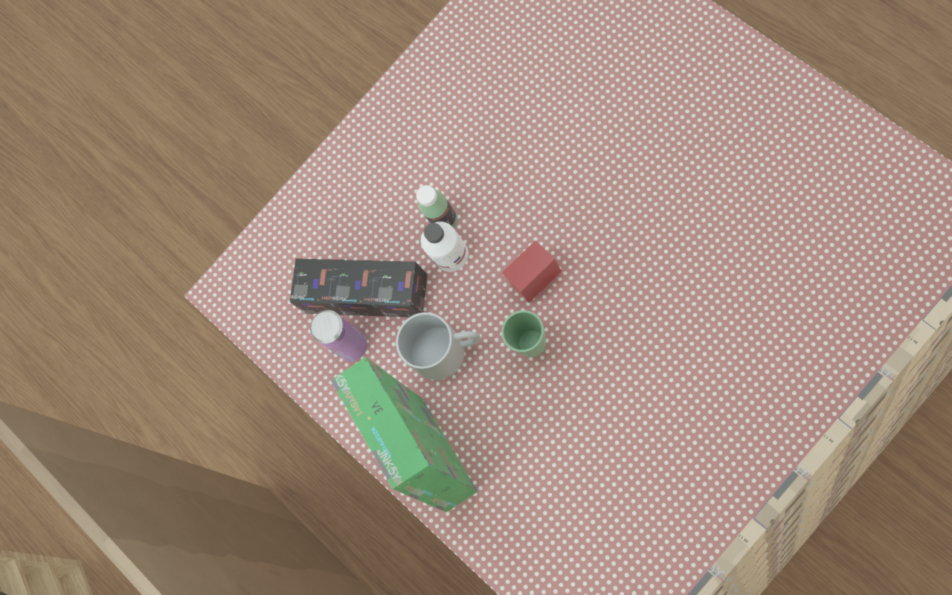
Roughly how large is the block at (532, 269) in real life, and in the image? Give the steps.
Actual size ≈ 7.5 cm
Edge pixels: (514, 288), (549, 254)
Size in pixels = √((549 − 514)² + (288 − 254)²) = 49 px
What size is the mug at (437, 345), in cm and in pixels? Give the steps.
Actual size ≈ 11.0 cm
Edge pixels: (405, 321), (461, 363)
Size in pixels = √((461 − 405)² + (363 − 321)²) = 70 px
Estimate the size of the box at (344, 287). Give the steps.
Actual size ≈ 21.6 cm
Edge pixels: (291, 285), (425, 290)
Size in pixels = √((425 − 291)² + (290 − 285)²) = 134 px
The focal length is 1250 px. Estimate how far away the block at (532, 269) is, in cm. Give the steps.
Distance from the camera = focal length × actual size ÷ size in pixels = 1250 × 7.5 ÷ 49 = 191.3 cm
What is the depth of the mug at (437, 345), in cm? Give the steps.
Distance from the camera = focal length × actual size ÷ size in pixels = 1250 × 11.0 ÷ 70 = 196.4 cm
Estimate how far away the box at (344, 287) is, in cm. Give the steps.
Distance from the camera = focal length × actual size ÷ size in pixels = 1250 × 21.6 ÷ 134 = 201.5 cm
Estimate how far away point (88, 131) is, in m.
3.370
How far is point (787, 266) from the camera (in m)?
1.914
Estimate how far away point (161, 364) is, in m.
3.133
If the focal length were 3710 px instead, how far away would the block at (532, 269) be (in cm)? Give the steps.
Distance from the camera = focal length × actual size ÷ size in pixels = 3710 × 7.5 ÷ 49 = 567.9 cm
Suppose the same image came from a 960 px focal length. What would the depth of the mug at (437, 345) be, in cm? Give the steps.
Distance from the camera = focal length × actual size ÷ size in pixels = 960 × 11.0 ÷ 70 = 150.9 cm
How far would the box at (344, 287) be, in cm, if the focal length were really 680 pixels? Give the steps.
Distance from the camera = focal length × actual size ÷ size in pixels = 680 × 21.6 ÷ 134 = 109.6 cm
